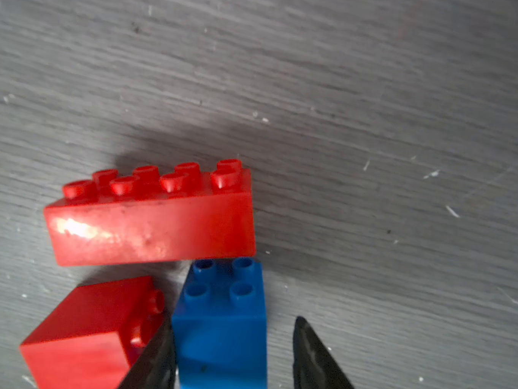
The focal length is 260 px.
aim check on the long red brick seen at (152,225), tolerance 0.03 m Nope.
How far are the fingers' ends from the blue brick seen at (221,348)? 0.019 m.
